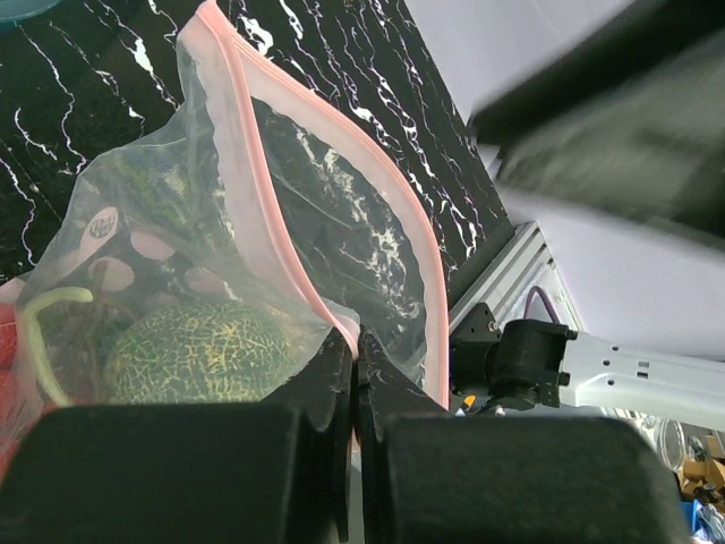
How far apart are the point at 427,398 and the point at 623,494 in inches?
2.06

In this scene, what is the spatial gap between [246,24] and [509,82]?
37.2cm

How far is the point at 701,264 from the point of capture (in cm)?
62.1

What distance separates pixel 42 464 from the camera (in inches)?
1.25

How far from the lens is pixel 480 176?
2.141 feet

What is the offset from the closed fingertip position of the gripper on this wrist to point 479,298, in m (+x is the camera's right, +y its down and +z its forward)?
(0.160, 0.011, 0.457)

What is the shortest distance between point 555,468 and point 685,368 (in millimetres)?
444

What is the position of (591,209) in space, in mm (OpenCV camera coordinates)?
(68, -20, 132)

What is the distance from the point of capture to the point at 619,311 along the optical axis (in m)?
0.735

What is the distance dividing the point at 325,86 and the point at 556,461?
512 mm

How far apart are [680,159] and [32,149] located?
381 mm

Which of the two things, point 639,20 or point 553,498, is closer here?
point 553,498

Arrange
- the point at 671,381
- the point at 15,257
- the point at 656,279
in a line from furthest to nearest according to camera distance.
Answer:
the point at 656,279, the point at 671,381, the point at 15,257

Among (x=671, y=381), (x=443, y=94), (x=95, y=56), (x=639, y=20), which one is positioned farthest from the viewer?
(x=443, y=94)

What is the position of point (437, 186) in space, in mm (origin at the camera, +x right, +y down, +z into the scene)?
(98, -119, 586)

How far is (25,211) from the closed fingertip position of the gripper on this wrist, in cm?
28.8

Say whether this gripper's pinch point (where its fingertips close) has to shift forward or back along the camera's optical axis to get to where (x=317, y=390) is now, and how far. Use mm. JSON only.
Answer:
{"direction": "back", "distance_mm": 61}

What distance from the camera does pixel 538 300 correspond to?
70.0 centimetres

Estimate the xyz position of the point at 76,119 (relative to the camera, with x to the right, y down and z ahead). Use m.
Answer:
(-0.218, -0.119, 0.331)

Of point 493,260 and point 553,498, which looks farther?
point 493,260

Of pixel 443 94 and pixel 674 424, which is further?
pixel 674 424

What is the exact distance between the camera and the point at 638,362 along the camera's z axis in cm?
39.7

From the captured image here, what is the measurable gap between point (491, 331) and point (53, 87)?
531mm

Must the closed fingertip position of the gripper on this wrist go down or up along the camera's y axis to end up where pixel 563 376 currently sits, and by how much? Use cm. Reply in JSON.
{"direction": "down", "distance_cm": 7.6}

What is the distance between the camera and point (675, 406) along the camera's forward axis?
1.223 feet

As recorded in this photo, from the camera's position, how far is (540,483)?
31 mm

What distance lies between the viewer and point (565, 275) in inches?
29.69
